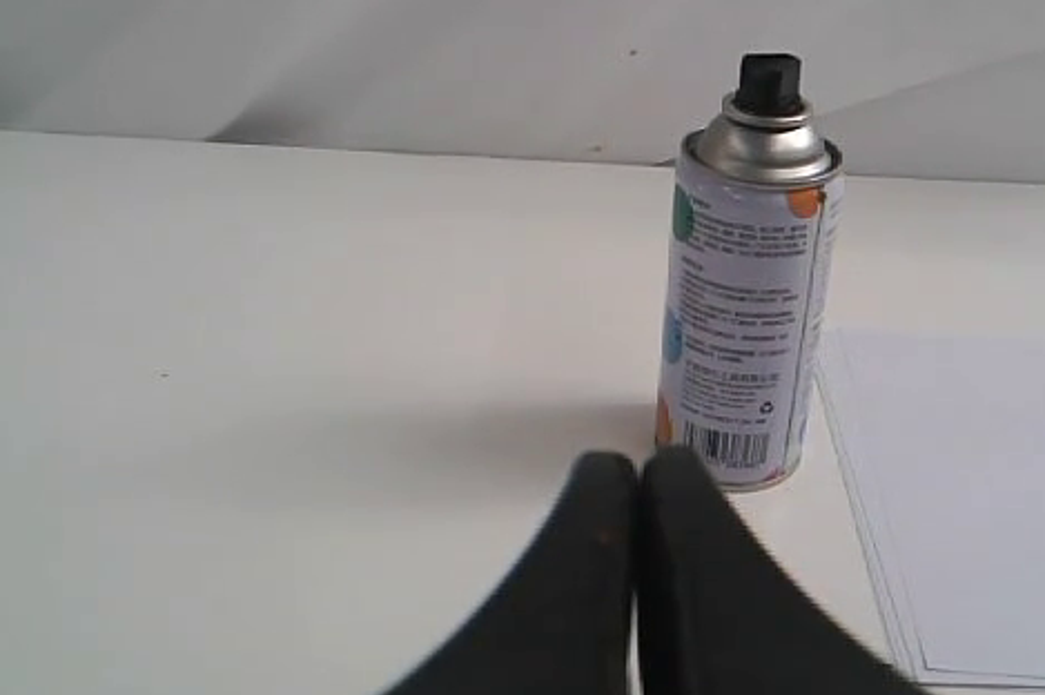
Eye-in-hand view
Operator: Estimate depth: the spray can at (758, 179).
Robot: Approx. 36.9 cm
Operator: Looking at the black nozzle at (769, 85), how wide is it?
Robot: Approx. 2.1 cm
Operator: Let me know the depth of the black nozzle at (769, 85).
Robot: Approx. 37.7 cm
